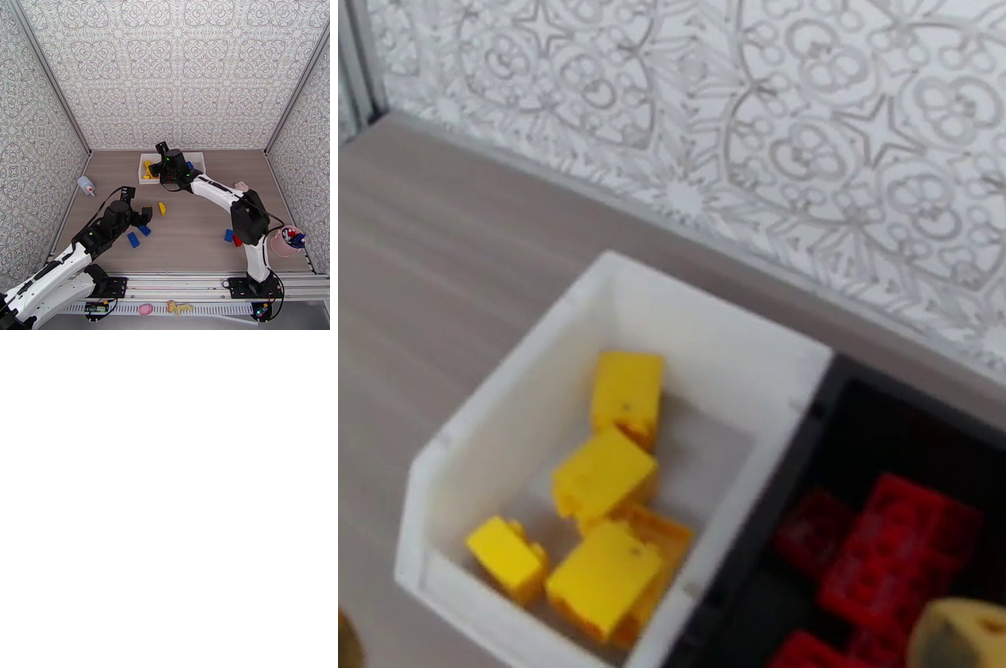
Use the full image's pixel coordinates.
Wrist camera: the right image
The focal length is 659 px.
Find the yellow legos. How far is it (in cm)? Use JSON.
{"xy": [603, 512], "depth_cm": 28.2}
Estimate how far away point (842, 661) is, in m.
0.239
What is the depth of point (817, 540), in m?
0.283
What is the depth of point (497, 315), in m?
0.401
